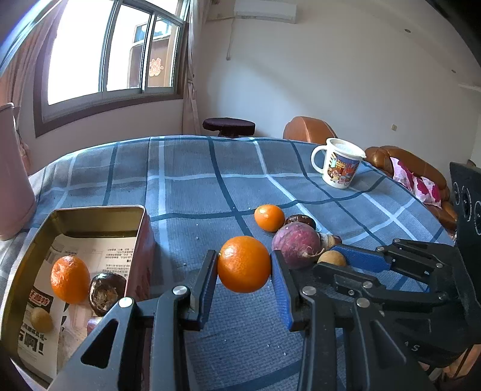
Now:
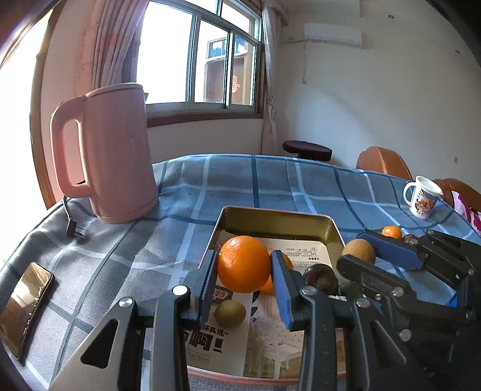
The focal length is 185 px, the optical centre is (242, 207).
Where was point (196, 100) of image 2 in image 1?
[109, 89]
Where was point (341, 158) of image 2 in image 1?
[265, 131]
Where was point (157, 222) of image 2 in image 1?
[27, 232]
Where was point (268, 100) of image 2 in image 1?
[188, 79]
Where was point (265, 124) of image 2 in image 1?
[186, 104]
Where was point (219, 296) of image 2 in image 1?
[43, 303]
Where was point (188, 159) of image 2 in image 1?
[61, 159]
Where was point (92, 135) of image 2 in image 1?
out of view
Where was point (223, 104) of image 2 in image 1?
[139, 89]
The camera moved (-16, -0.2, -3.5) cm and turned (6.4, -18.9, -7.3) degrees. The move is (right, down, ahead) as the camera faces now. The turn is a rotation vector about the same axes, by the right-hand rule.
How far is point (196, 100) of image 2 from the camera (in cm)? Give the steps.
Same point in image 1: (109, 89)
Lens distortion: too large to triangulate
Depth by eye ~ 136.2 cm
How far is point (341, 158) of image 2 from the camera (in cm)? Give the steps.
Same point in image 1: (265, 131)
Lens distortion: too large to triangulate
Depth by eye ~ 225.1 cm
